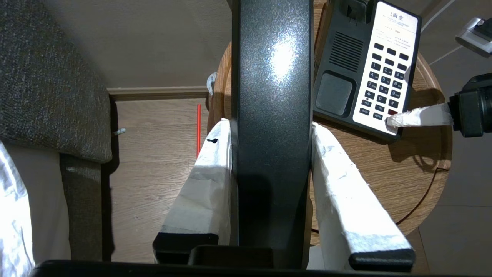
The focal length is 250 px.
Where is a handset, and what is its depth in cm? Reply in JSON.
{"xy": [271, 115], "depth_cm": 9.1}
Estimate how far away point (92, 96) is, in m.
0.641
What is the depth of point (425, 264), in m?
0.966
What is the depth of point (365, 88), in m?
0.353
